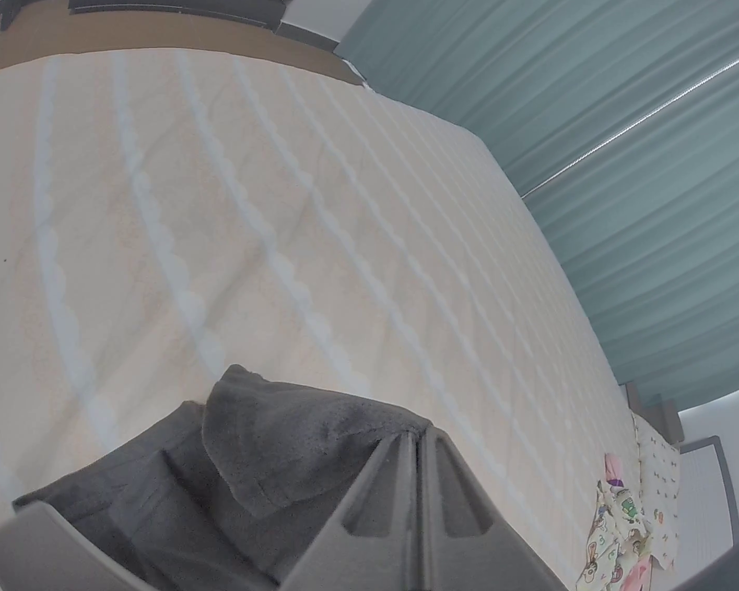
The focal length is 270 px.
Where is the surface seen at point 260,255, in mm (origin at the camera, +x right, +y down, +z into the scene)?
(-88, -31, 213)

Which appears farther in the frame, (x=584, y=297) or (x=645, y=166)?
(x=584, y=297)

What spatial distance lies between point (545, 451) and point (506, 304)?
0.259 meters

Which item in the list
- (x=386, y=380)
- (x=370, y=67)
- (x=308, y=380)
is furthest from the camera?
(x=370, y=67)

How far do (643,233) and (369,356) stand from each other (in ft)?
5.062

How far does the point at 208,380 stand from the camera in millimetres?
156

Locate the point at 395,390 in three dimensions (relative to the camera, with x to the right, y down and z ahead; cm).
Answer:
(2.2, 8.5, 23.5)

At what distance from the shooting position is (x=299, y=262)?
0.762ft

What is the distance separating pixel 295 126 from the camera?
309mm

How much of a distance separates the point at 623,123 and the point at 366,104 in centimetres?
133.2

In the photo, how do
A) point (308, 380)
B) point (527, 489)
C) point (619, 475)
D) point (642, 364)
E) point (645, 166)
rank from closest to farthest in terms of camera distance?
1. point (308, 380)
2. point (527, 489)
3. point (619, 475)
4. point (645, 166)
5. point (642, 364)

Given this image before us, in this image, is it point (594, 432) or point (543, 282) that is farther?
point (543, 282)

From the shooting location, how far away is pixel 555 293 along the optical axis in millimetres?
705

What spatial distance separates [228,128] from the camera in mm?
245

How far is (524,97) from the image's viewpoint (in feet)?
3.525

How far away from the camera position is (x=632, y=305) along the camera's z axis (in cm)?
105.1

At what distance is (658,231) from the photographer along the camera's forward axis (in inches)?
33.22

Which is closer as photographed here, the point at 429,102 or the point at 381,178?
the point at 381,178

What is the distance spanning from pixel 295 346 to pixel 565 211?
149.6 cm

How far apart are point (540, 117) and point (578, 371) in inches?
50.80

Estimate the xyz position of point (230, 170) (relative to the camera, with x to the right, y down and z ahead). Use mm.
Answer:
(-132, -114, 229)

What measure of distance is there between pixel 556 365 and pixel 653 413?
161.0 centimetres

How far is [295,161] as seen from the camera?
11.12 inches
